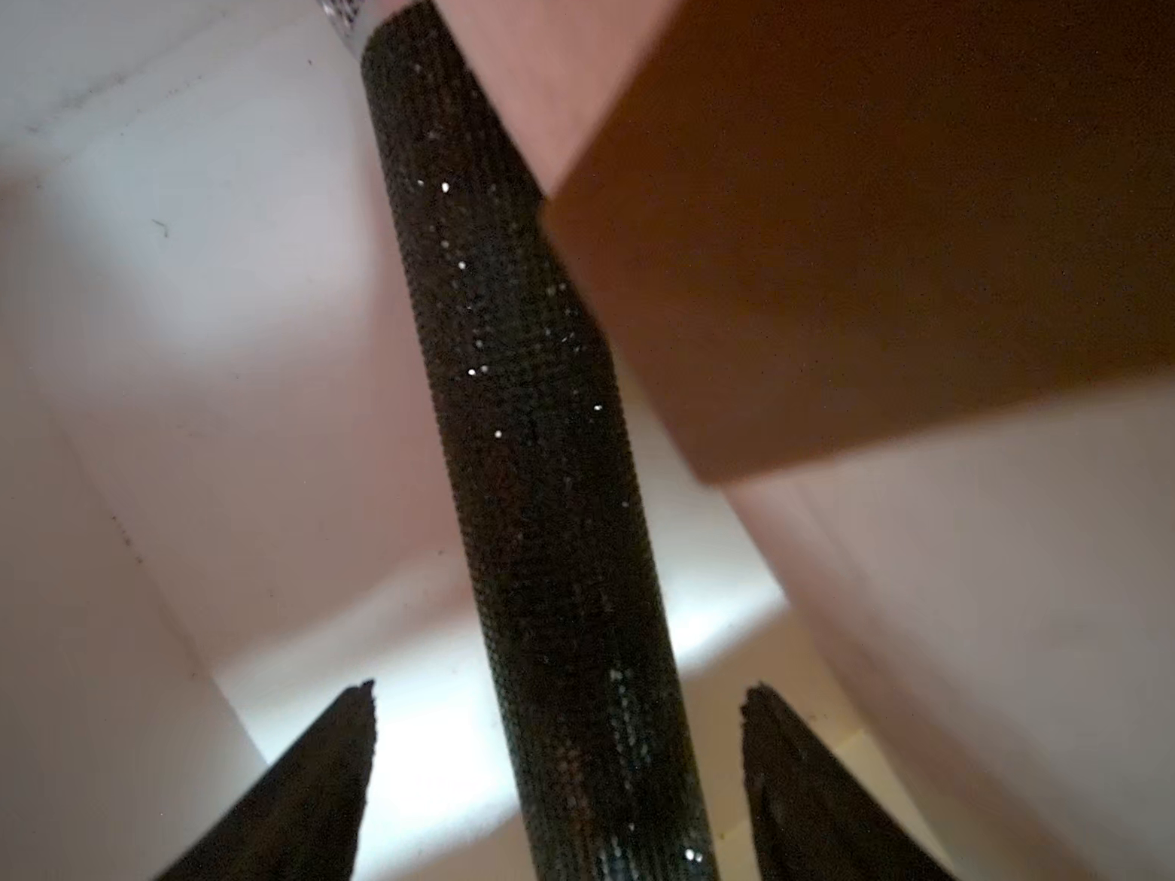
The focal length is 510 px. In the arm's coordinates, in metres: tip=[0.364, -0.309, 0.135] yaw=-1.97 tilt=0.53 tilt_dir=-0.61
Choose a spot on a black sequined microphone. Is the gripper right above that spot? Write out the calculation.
Black sequined microphone: pixel (627, 763)
Where the gripper would land: (549, 694)
Error right in the image ≈ 0.014 m
Error up in the image ≈ -0.010 m
Image right, in the arm's axes = (cos(yaw), sin(yaw)) = (cos(-1.97), sin(-1.97)) = (-0.389, -0.921)
Image up, in the arm's axes = (-sin(yaw), cos(yaw)) = (0.921, -0.389)
Move = error right × image right + error up × image up = 0.014 × (-0.389, -0.921) + (-0.010) × (0.921, -0.389) = (-0.015, -0.009) m
Target = tip + move = (0.364, -0.309) + (-0.015, -0.009) = (0.349, -0.318) m
Length of the move = √((-0.015)² + (-0.009)²) = 0.017 m
Lined up (within 0.02 m)? 0.017 < 0.02, so yes
